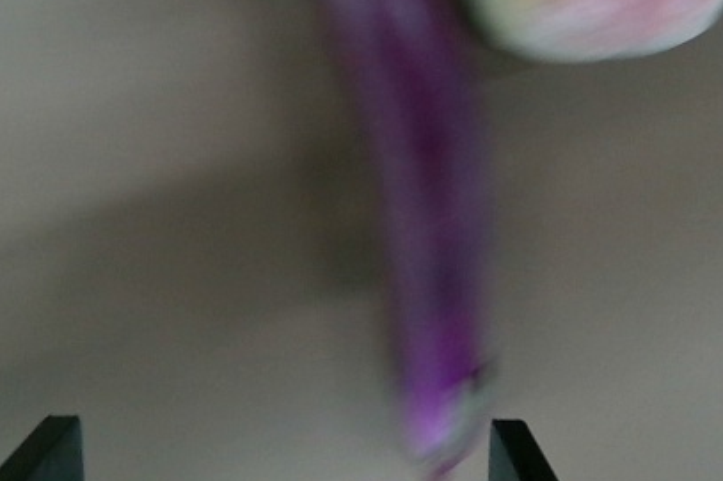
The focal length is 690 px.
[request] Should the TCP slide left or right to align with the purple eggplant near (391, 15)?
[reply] right
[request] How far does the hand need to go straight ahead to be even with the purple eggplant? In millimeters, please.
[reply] 57 millimetres
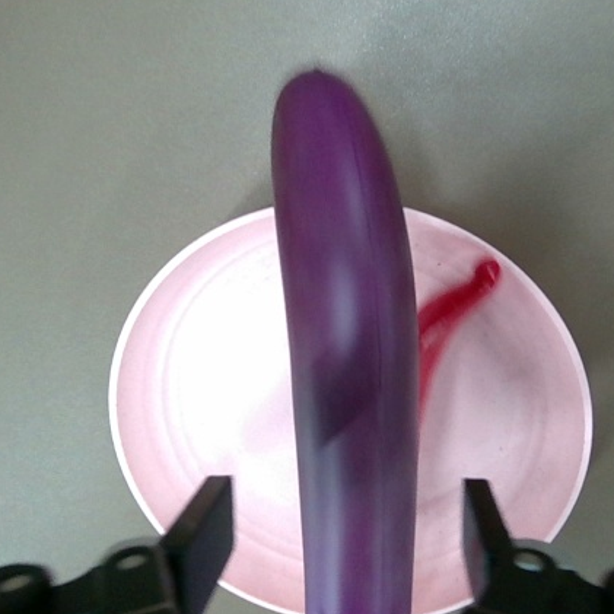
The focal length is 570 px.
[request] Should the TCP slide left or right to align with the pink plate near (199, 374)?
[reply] left
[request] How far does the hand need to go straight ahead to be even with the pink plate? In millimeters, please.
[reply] 83 millimetres
